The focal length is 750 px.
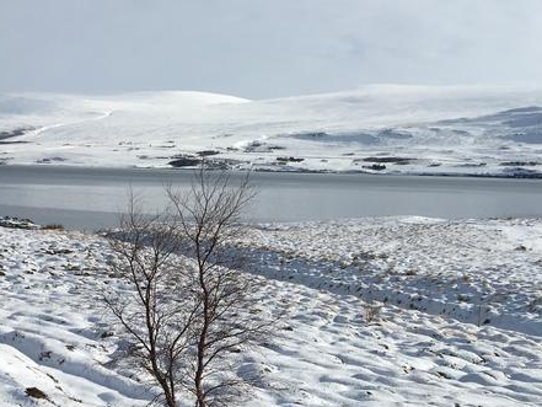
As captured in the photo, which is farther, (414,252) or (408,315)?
(414,252)

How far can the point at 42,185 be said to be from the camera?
82367mm

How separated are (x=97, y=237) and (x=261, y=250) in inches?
290

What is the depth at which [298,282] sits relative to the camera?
989 inches

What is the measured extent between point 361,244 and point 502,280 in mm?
9064

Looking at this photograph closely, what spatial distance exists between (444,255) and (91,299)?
576 inches

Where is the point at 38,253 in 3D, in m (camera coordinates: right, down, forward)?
(-7.85, 1.80, 26.25)

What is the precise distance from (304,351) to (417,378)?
2.68 m

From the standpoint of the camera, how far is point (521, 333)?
18.8m

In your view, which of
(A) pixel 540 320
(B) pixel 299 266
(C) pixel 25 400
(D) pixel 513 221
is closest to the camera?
(C) pixel 25 400

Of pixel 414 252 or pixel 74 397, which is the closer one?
pixel 74 397

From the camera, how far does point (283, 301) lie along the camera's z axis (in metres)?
20.9

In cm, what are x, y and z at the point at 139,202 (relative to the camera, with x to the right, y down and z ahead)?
(-1022, 9, 6051)

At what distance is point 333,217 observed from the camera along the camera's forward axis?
53.2m

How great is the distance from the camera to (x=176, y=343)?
38.8 ft

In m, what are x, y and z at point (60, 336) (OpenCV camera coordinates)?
(-4.22, 2.72, 15.32)

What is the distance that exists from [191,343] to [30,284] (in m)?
10.0

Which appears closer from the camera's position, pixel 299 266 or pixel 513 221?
pixel 299 266

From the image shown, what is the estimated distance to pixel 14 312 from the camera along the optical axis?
17141 mm

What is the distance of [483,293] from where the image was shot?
2223 cm

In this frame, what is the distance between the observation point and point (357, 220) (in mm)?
44505

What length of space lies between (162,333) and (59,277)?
9.41 meters

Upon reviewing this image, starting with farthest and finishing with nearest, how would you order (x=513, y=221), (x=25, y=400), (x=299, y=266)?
(x=513, y=221) > (x=299, y=266) > (x=25, y=400)
